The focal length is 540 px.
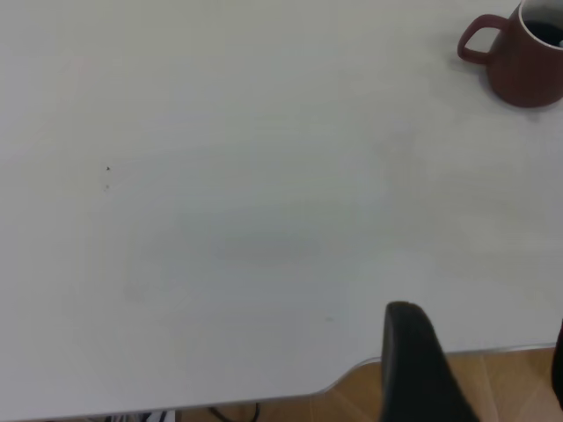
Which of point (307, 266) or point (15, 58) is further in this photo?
point (15, 58)

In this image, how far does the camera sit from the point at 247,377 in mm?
459

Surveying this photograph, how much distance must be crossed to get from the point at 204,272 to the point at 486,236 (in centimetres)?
26.8

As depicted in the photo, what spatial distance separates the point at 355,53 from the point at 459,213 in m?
0.220

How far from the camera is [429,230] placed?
20.31 inches

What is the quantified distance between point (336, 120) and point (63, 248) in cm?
30.0

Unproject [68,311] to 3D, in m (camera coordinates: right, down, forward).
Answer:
(-0.195, 0.084, 0.484)

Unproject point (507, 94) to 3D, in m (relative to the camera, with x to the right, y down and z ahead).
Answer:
(0.229, -0.129, 0.568)

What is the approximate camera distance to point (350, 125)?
0.569 meters

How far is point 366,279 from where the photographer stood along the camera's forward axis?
0.495 meters

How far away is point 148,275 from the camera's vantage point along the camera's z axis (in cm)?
49.8

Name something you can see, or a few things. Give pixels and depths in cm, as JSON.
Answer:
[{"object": "cup", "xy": [519, 66], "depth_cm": 52.9}]

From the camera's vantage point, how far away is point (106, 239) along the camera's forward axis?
51.4cm

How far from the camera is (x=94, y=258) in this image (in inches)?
19.94

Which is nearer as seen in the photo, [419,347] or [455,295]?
[419,347]

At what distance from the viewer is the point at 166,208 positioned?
52.8 cm

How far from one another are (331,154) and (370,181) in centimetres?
5.0

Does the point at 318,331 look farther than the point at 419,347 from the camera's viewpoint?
Yes
